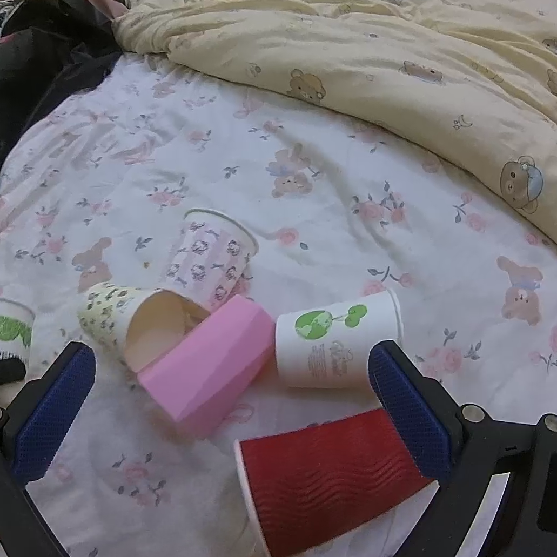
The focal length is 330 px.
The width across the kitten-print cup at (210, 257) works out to six centimetres.
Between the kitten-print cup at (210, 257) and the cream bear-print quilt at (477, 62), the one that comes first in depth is the kitten-print cup.
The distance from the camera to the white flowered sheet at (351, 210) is thirty-one centimetres.
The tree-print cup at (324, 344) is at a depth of twenty centimetres.
